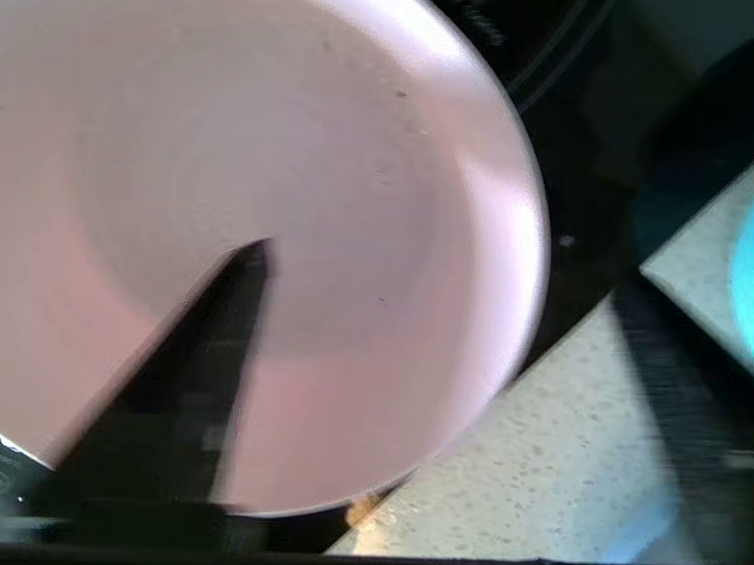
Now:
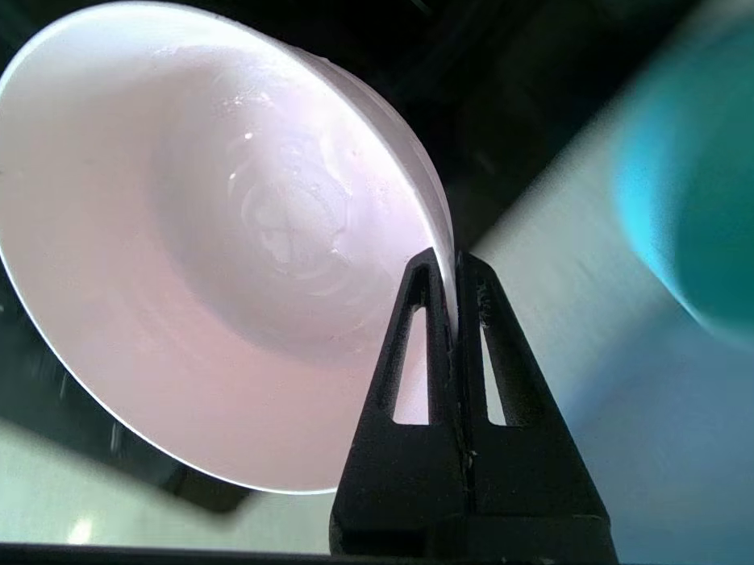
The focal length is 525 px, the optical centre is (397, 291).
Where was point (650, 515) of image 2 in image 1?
out of view
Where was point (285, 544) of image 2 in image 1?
out of view
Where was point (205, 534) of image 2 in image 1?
out of view
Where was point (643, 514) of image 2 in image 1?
out of view
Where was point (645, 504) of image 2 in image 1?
out of view
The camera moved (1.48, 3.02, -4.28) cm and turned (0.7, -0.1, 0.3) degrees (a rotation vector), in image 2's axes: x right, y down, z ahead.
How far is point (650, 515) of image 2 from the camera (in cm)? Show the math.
Match in image 1: out of view, so can't triangulate
Estimated depth ≈ 30.3 cm
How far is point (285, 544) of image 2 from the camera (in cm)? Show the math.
Match in image 1: out of view, so can't triangulate
Estimated depth ≈ 29.2 cm
